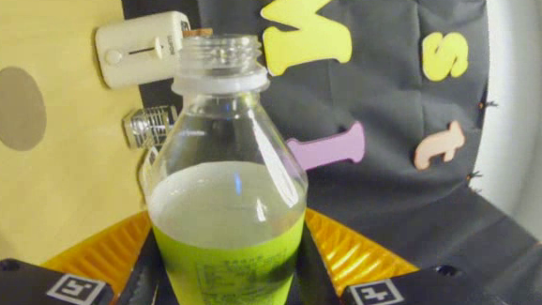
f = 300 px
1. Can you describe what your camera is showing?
A clear plastic bottle with a green label stands between orange gripper fingers in the foreground. Behind it are a dark surface with yellow, purple and orange-pink shapes and a pale yellowish surface on the left. A small white item and a clear ribbed item sit near the border between the two surfaces.
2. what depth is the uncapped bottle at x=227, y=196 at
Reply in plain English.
It's about 10 cm away.
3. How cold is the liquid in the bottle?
Can't tell from a photo.
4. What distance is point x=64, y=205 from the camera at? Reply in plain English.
Depth: 34 cm.
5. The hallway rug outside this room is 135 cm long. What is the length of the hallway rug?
The hallway rug is 135 cm long.
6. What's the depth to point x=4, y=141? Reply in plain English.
Point x=4, y=141 sits about 24 cm away.
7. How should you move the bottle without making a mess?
Keep it upright and move it slowly, since it's open and has liquid in it.
